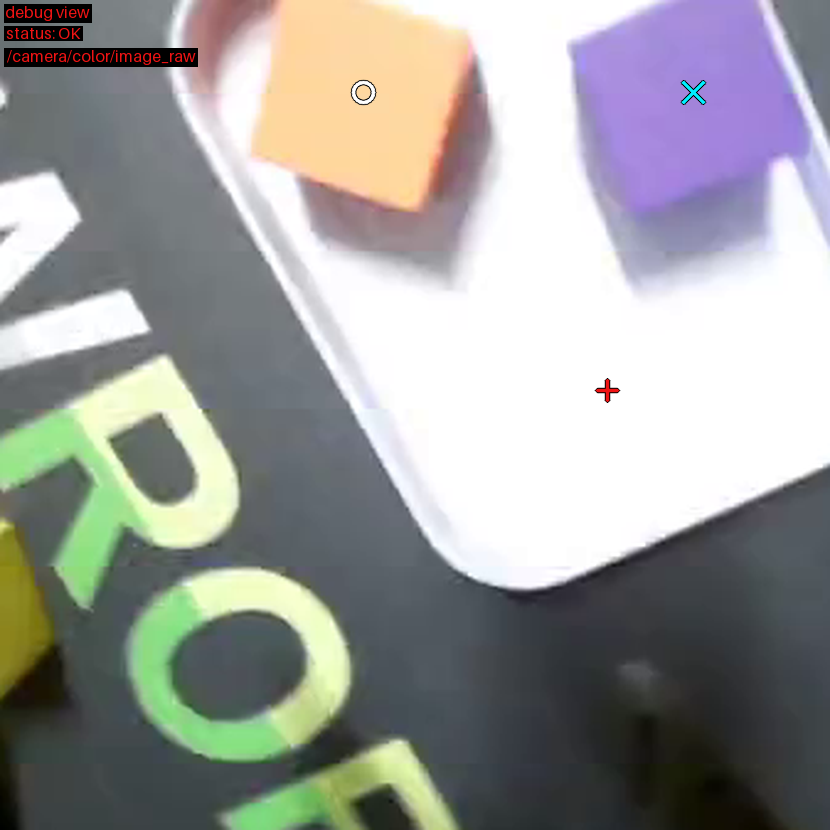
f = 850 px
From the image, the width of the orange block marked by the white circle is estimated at 24 millimetres.
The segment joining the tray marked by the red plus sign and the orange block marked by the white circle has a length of 62 millimetres.
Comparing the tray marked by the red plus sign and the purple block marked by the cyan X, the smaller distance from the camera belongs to the purple block.
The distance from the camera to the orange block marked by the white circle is 107 millimetres.
